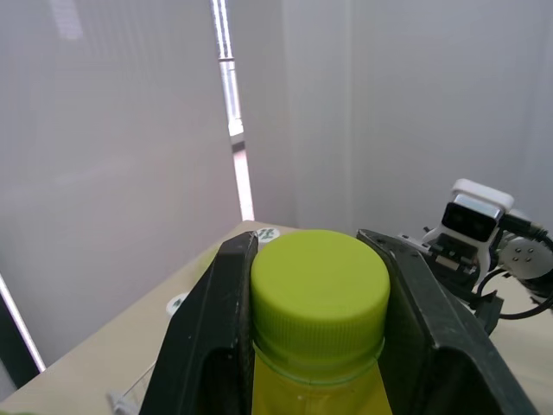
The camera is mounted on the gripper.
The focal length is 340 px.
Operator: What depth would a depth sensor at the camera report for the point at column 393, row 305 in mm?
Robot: ~72 millimeters
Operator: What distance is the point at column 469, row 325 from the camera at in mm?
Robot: ~60 millimeters
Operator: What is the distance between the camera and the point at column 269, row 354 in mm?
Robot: ~74 millimeters
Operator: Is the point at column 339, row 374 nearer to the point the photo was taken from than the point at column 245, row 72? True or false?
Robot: true
